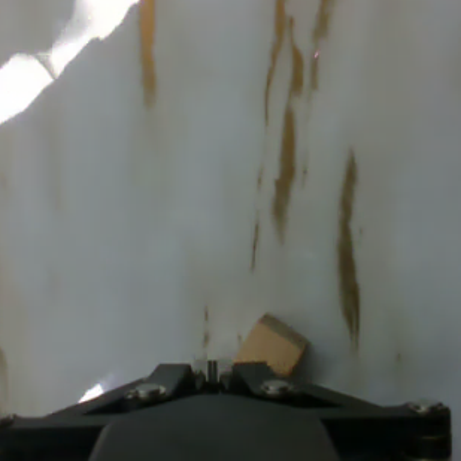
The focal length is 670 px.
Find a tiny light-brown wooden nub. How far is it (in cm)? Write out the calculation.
Location: (273, 346)
Endpoints: (247, 336), (298, 361)
Span in pixels = √((298 − 247)² + (361 − 336)²) = 57 px
True span ≈ 2.1 cm
Depth = focal length × true span ÷ span in pixels = 670 × 2.1 ÷ 57 = 24.7 cm
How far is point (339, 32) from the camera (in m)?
0.252
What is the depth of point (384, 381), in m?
0.252
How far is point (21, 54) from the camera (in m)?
0.289
